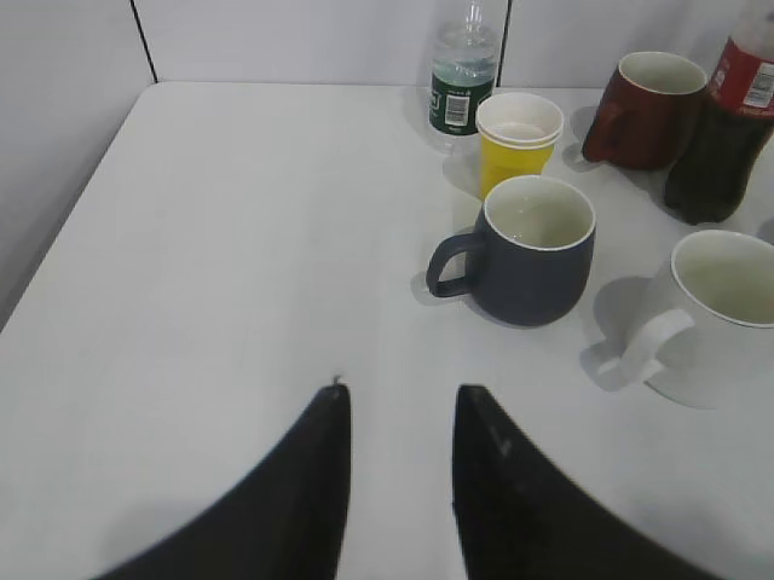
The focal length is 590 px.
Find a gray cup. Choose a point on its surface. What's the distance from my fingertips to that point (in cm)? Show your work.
Where the fingertips would meet: pixel (400, 445), depth ≈ 12.0 cm
Gray cup: pixel (533, 248), depth ≈ 38.4 cm
Ahead = object depth - fingertip depth = 38.4 - 12.0 = 26.4 cm
Right of the fingertips ≈ 9.2 cm
Down from the fingertips ≈ -4.9 cm
Straight-line distance = √(ahead² + right² + down²) = √(26.4² + 9.2² + (-4.9)²) = 28.4 cm
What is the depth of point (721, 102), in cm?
45.1
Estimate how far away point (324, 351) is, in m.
0.426
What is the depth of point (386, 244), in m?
0.502
